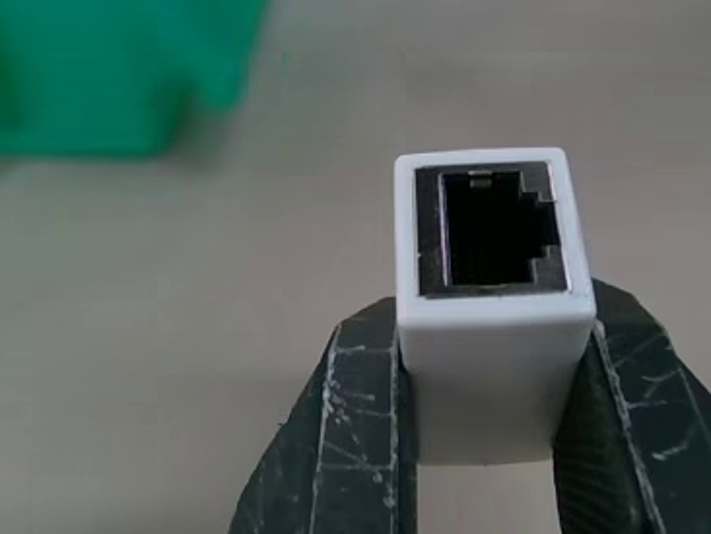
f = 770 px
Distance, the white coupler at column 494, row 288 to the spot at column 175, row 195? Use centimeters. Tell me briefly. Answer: Roughly 11 centimetres in a straight line.
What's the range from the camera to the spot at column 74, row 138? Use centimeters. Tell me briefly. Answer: Roughly 18 centimetres from the viewpoint.
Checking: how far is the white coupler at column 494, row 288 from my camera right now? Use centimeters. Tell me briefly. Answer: Around 7 centimetres.
